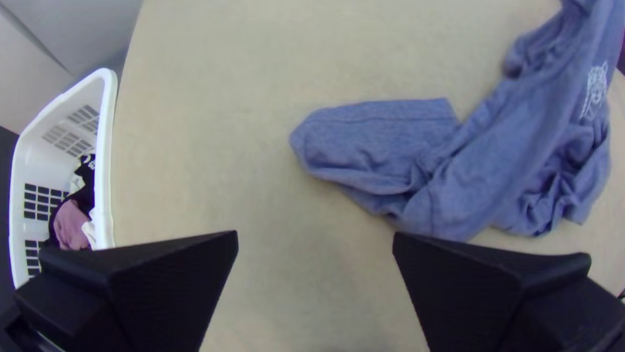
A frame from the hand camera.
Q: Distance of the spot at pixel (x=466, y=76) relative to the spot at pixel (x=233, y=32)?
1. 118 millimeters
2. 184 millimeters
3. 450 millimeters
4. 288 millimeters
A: 4.
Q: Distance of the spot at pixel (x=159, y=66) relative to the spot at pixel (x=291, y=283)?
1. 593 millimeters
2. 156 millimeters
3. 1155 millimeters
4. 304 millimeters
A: 4.
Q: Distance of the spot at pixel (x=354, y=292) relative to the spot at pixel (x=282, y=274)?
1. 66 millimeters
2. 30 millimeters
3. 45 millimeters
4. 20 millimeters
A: 1.
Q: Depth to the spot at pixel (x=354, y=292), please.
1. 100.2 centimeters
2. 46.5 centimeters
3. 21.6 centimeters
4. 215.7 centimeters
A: 3.
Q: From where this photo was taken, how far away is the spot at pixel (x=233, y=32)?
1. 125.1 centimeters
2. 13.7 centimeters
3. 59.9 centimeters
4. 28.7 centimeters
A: 4.
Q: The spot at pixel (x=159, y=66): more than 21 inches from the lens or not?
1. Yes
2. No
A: 2.
